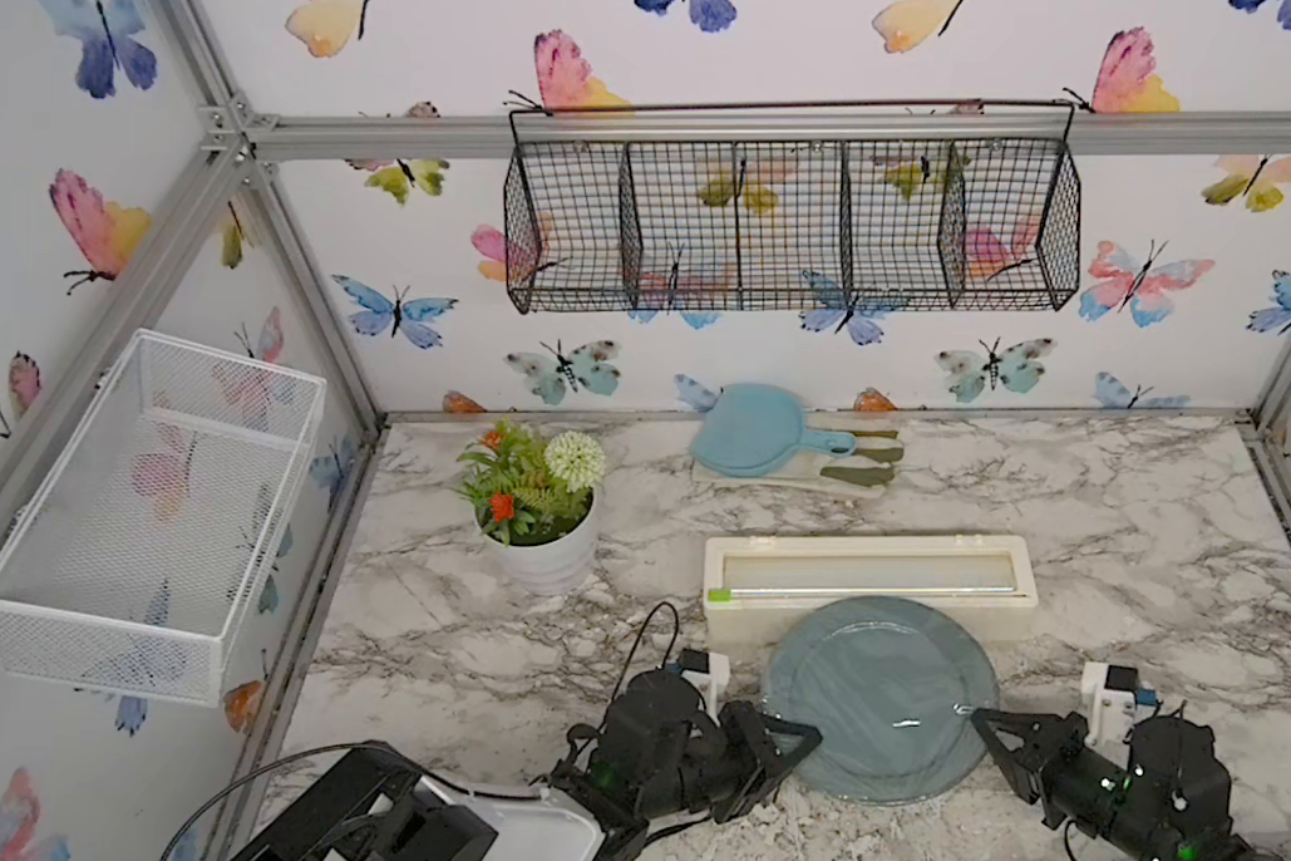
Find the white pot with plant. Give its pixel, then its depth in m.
(533, 502), 0.949 m
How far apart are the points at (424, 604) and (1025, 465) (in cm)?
73.4
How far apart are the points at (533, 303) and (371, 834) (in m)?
0.60
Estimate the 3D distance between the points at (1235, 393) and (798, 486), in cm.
59.8
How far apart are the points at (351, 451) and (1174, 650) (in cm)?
104.3
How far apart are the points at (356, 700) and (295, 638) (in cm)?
16.3
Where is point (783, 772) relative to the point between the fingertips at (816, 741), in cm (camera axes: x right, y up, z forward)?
-3.1, -0.9, -7.0
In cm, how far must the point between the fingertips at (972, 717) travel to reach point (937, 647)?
8.2
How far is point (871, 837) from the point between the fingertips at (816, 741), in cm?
11.1
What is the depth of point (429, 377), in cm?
121.3
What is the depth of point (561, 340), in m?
1.19
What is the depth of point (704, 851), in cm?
87.9
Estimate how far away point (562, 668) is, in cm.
100.1
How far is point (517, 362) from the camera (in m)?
1.21
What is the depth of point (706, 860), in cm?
87.4
